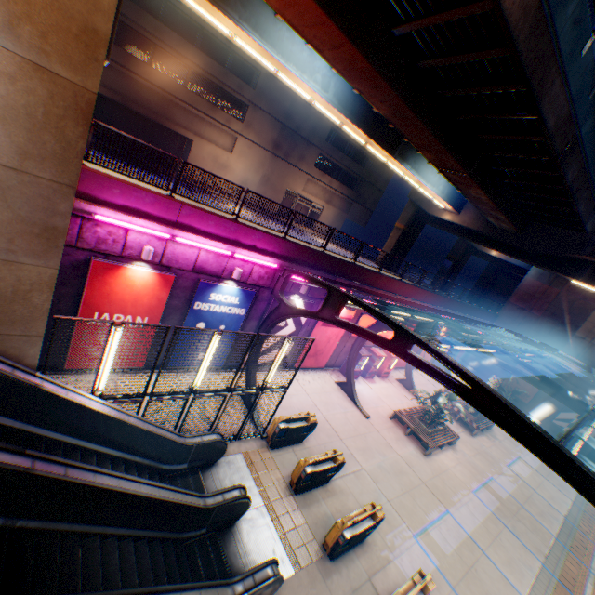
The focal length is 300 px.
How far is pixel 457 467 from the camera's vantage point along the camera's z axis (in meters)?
16.4

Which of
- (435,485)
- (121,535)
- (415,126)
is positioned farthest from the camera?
(435,485)

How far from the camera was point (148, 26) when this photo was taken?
22172mm

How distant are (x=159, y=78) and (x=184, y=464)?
92.5 ft

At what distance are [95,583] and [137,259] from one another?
323 inches

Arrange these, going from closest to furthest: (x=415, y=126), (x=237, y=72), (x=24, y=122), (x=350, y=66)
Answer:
(x=24, y=122)
(x=350, y=66)
(x=415, y=126)
(x=237, y=72)

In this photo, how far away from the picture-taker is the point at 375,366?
69.4 ft

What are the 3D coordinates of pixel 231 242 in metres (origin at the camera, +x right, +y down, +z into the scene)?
(-2.59, -2.16, 11.60)

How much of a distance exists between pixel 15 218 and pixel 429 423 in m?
18.9

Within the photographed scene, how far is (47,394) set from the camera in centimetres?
593

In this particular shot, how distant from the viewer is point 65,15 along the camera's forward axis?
3990 millimetres

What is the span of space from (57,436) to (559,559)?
2045 cm

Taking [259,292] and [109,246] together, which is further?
[259,292]

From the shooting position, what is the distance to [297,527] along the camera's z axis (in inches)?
371

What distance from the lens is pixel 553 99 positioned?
35.4ft

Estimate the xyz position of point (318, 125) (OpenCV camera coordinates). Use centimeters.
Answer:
(231, -1904, 3284)

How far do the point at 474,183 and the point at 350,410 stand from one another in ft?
47.8

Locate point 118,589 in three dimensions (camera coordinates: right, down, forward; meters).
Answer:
(-2.55, 4.17, 4.25)

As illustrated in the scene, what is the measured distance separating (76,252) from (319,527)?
458 inches

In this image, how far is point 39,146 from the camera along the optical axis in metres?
4.48

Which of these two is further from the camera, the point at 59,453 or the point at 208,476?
the point at 208,476

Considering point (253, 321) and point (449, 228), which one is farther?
point (449, 228)

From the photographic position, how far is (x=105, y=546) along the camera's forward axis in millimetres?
5906
